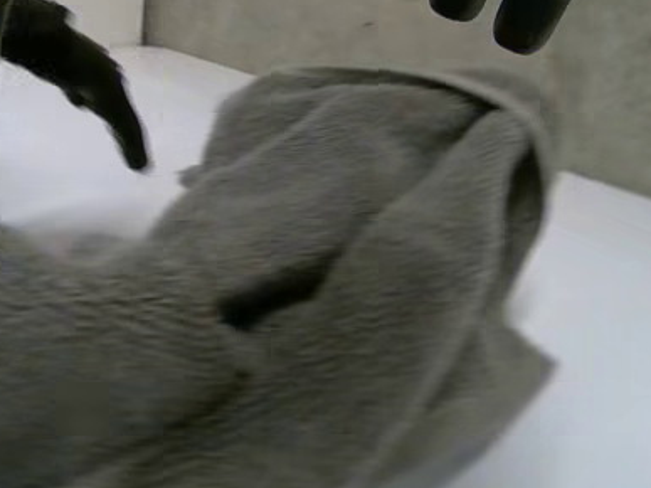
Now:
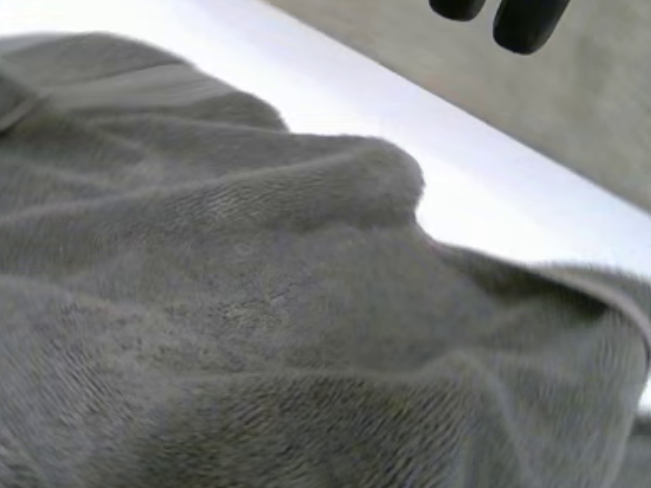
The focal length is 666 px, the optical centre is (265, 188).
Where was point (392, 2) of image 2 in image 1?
[365, 48]
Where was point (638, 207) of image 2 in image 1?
[641, 196]
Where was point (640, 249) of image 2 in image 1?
out of view
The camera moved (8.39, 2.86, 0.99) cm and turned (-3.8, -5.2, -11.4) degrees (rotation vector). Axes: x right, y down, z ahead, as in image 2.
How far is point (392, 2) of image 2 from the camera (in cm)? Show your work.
In image 1: (365, 48)
Lens distortion: small
With the camera's turn undone = (365, 48) rotated by (3.8, 5.2, 11.4) degrees = (461, 28)
Disparity in x = 461 - 392 = 69 px
Pixels from centre = 461 - 265 = 196 px
Depth = (focal length * move right - pixels from centre * move ahead) / disparity = (666 * 8.39 - 196 * 0.99) / 69 = (5587.74 - 194.04) / 69 = 5393.7 / 69 = 78.2 cm
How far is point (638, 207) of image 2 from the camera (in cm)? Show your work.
In image 1: (641, 196)
Lens distortion: small
With the camera's turn undone = (641, 196) rotated by (3.8, 5.2, 11.4) degrees = (719, 236)
Disparity in x = 719 - 638 = 81 px
Pixels from centre = 719 - 265 = 454 px
Depth = (focal length * move right - pixels from centre * move ahead) / disparity = (666 * 8.39 - 454 * 0.99) / 81 = (5587.74 - 449.46) / 81 = 5138.28 / 81 = 63.4 cm
